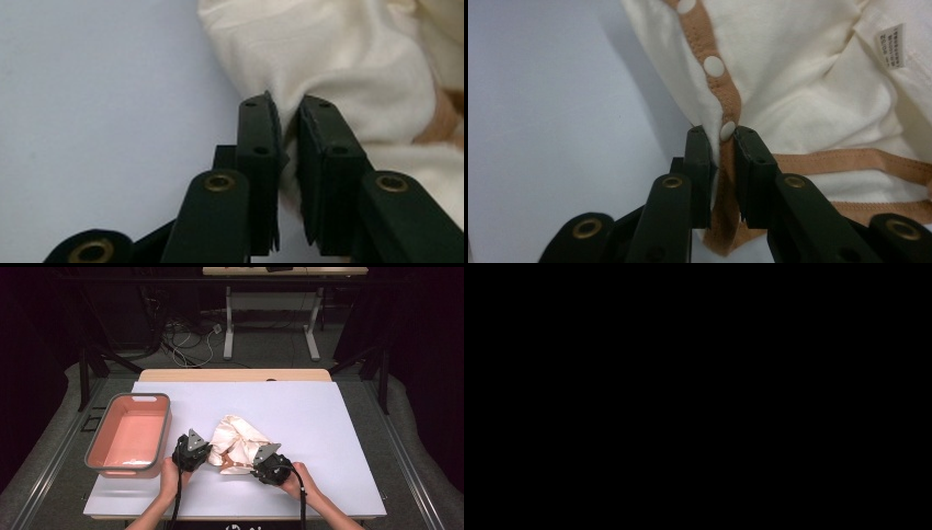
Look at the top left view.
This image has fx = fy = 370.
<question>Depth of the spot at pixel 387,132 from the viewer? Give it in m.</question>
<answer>about 0.107 m</answer>
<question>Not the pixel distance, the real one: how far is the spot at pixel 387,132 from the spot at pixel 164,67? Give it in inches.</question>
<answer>about 4.3 in</answer>
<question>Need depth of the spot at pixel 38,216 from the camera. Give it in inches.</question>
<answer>about 5.8 in</answer>
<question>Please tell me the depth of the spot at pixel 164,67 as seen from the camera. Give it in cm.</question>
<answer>about 17.7 cm</answer>
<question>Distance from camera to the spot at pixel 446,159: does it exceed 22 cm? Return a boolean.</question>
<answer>false</answer>
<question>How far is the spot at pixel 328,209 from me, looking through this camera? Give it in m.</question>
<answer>about 0.077 m</answer>
